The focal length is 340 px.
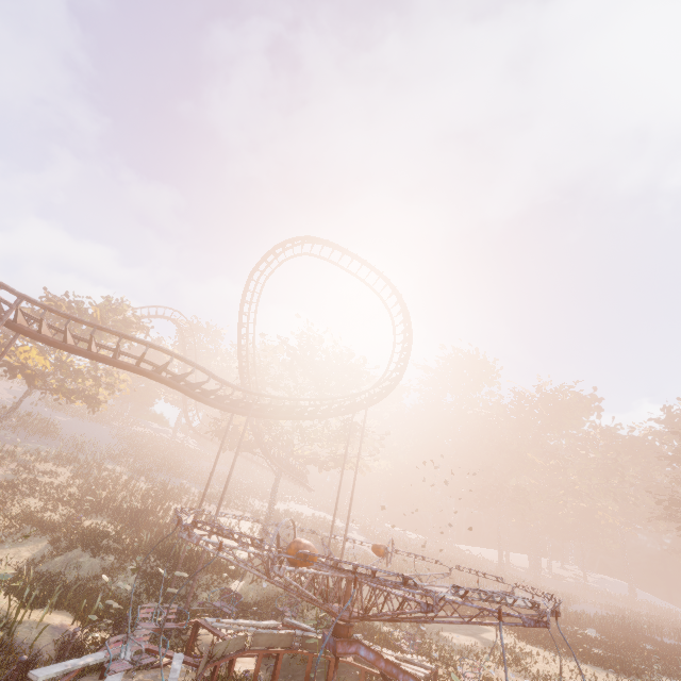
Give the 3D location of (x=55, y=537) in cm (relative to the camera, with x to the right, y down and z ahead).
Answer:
(-1471, 1020, 1759)

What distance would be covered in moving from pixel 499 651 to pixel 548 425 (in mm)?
56642

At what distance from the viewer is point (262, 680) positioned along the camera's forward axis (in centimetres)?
1140

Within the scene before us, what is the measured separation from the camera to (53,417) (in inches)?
1831

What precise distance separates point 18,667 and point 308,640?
23.7ft

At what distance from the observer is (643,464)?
66.1 meters

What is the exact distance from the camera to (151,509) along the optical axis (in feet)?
89.5

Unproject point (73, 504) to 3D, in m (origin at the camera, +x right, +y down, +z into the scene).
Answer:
(-18.71, 11.54, 23.91)

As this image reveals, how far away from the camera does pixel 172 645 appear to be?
1173cm

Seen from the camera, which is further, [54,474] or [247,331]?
[54,474]

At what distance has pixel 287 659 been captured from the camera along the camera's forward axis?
12.7 m

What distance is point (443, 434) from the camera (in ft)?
224

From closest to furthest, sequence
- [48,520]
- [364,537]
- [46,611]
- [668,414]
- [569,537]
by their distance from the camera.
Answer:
[46,611], [48,520], [364,537], [668,414], [569,537]

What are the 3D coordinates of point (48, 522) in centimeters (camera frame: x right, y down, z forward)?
(-1596, 997, 1861)

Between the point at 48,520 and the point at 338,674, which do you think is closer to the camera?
the point at 338,674

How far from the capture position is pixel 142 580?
16016 millimetres

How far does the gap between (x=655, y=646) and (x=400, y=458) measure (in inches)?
1527

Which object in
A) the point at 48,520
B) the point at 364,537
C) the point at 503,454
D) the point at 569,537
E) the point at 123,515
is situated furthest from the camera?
the point at 569,537

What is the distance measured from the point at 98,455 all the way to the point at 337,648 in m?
37.7

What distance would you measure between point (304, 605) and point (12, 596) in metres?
11.7

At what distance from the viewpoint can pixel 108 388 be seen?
3052 cm

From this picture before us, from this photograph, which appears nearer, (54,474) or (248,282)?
(248,282)

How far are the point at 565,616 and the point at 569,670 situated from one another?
2320cm
